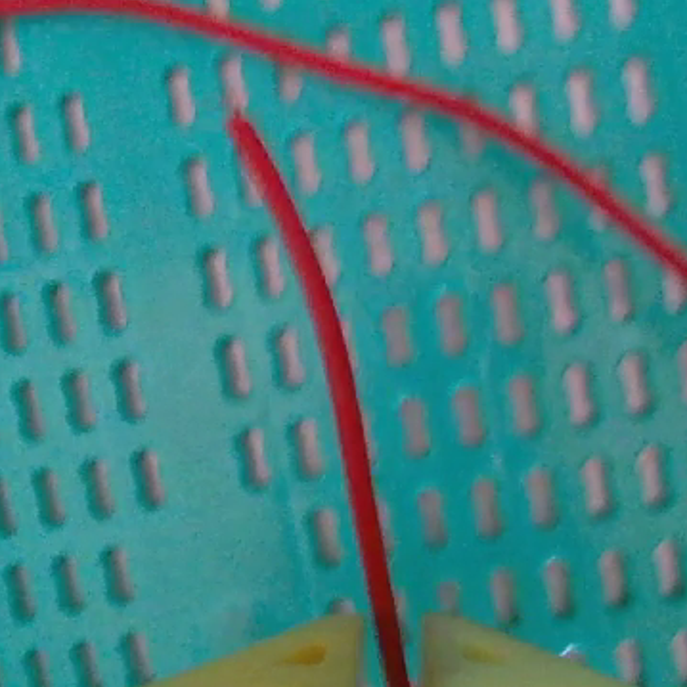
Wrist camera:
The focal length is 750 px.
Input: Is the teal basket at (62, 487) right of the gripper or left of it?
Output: It's left for the teal basket.
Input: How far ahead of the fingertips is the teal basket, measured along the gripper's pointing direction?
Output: 0.037 m ahead.
